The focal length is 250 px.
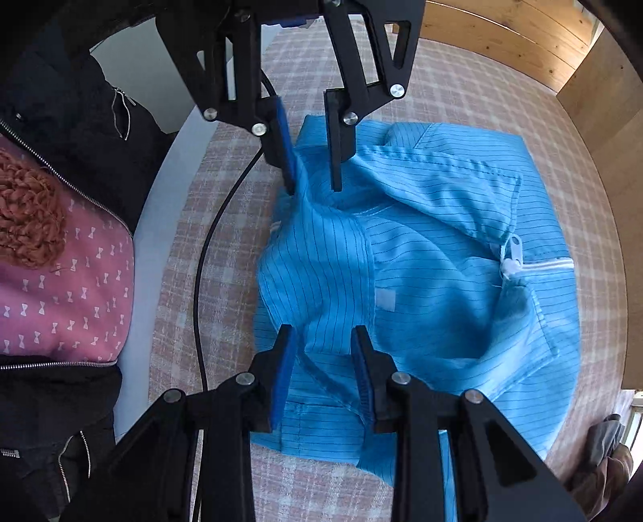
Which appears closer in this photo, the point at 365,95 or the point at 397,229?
the point at 365,95

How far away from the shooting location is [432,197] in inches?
6.47

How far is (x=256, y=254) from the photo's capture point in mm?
199

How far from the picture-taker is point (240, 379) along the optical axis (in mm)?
77

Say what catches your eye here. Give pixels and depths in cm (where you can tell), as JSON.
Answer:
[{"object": "light blue pinstriped garment", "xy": [441, 261], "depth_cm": 15.1}, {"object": "white zip", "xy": [511, 256]}]

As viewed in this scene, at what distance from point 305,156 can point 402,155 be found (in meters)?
0.076

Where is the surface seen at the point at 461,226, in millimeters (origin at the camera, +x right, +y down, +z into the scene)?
(101, -30, 159)

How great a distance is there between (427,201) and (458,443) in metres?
0.153

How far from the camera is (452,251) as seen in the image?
16.1 centimetres

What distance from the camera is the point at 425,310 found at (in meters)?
0.151

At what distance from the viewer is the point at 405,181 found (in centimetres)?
16.7

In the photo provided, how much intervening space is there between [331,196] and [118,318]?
0.229m

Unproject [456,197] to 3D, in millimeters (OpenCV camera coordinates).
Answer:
(99, -53, 161)

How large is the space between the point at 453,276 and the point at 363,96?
12.1 centimetres

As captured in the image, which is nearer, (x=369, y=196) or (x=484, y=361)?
(x=484, y=361)

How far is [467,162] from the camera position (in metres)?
0.168

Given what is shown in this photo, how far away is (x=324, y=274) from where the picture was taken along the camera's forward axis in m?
0.147

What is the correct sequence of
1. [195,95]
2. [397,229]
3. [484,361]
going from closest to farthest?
[195,95]
[484,361]
[397,229]
